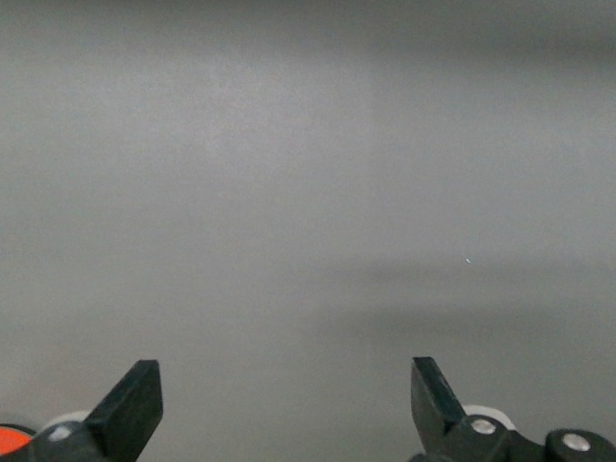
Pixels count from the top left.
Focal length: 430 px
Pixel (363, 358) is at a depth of 0.615 metres.
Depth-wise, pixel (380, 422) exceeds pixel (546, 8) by 0.085 metres.
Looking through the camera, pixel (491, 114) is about 0.564 metres away.
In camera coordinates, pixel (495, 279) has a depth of 0.596 metres.
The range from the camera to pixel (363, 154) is 0.575 metres.
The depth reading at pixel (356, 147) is 0.574 metres.
